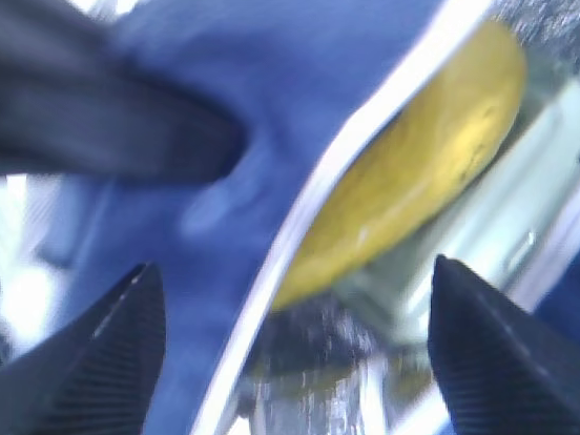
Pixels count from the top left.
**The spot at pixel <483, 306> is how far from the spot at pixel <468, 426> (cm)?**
2.4 cm

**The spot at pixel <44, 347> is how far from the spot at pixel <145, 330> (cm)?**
2.4 cm

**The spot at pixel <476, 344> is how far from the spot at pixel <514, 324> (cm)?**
0.8 cm

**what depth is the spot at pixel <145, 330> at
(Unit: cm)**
10.7 cm

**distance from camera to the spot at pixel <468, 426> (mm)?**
100 mm

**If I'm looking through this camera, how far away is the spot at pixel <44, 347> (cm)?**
8.5 cm

